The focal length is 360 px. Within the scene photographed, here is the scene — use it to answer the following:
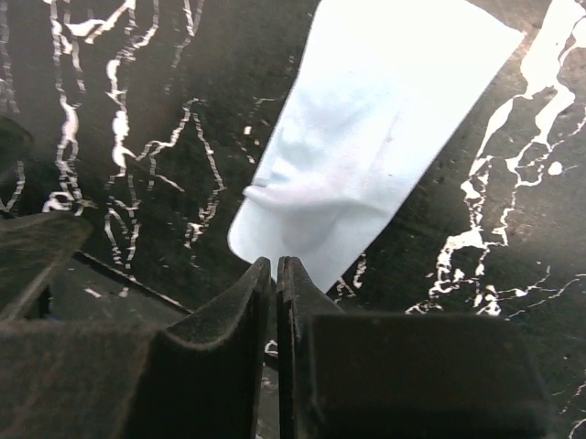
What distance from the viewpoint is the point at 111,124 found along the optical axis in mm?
183

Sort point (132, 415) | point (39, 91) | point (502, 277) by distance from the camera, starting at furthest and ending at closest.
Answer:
point (39, 91) > point (502, 277) > point (132, 415)

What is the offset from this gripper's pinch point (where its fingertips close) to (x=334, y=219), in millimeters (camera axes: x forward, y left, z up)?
(9, -26, 18)

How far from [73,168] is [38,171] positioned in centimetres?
2.9

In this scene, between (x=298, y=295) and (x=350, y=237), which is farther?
(x=350, y=237)

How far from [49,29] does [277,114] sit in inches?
4.92

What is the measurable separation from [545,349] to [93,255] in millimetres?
243

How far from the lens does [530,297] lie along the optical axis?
0.145 metres

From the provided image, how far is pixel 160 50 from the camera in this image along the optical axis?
160mm

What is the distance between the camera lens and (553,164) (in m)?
0.127

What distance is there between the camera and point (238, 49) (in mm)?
149

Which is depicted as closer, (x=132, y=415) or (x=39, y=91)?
(x=132, y=415)

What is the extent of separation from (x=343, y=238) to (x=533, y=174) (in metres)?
0.076

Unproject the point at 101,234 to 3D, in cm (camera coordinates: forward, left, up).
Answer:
(21.3, 11.4, -0.7)

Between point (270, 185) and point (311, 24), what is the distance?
0.068m

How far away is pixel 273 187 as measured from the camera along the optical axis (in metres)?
0.165

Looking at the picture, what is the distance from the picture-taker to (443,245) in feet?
0.490

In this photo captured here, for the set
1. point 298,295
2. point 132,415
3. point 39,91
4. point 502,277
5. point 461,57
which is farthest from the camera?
point 39,91

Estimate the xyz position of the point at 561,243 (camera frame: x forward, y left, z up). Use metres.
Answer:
(0.135, -0.101, -0.008)

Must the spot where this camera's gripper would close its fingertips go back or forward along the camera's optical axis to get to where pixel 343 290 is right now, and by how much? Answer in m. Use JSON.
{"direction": "forward", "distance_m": 0.023}

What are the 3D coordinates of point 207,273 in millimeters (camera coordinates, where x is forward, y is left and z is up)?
(196, 47, -27)

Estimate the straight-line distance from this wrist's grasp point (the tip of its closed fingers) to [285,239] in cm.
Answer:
2.3

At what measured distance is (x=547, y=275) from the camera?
0.140 meters

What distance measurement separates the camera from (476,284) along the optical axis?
15.1 centimetres

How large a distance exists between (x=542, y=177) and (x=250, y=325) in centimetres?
11.6

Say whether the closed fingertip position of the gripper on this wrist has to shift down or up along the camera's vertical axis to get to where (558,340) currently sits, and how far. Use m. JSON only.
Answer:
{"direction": "down", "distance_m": 0.032}

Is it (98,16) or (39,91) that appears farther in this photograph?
(39,91)
